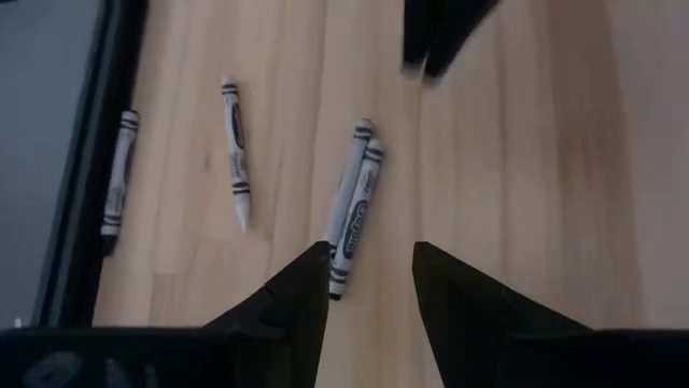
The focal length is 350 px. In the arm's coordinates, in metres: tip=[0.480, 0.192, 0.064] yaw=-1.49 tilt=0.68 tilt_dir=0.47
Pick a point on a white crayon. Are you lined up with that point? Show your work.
White crayon: pixel (340, 265)
Going straight down, the gripper lands at: (405, 270)
Offset right in the picture: about -0.029 m
Offset up in the picture: about 0.002 m
Picture right, in the arm's axes = (cos(yaw), sin(yaw)) = (cos(-1.49), sin(-1.49)) = (0.081, -0.997)
Picture up, in the arm's axes = (-sin(yaw), cos(yaw)) = (0.997, 0.081)
Move = offset right * picture right + offset up * picture up = -0.029 * (0.081, -0.997) + 0.002 * (0.997, 0.081) = (0.000, 0.029) m
New position = tip + move = (0.480, 0.192) + (0.000, 0.029) = (0.480, 0.221) m
Length of the move = sqrt(0.000^2 + 0.029^2) = 0.029 m
Lined up (within 0.02 m)? 0.029 >= 0.02, so no
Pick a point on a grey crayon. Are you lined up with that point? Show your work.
Grey crayon: pixel (130, 116)
Going straight down, the gripper lands at: (405, 270)
Offset right in the picture: about -0.162 m
Offset up in the picture: about 0.095 m
Picture right, in the arm's axes = (cos(yaw), sin(yaw)) = (cos(-1.49), sin(-1.49)) = (0.081, -0.997)
Picture up, in the arm's axes = (-sin(yaw), cos(yaw)) = (0.997, 0.081)
Move = offset right * picture right + offset up * picture up = -0.162 * (0.081, -0.997) + 0.095 * (0.997, 0.081) = (0.082, 0.169) m
New position = tip + move = (0.480, 0.192) + (0.082, 0.169) = (0.562, 0.361) m
Length of the move = sqrt(0.082^2 + 0.169^2) = 0.188 m
Lined up (within 0.02 m)? 0.188 >= 0.02, so no
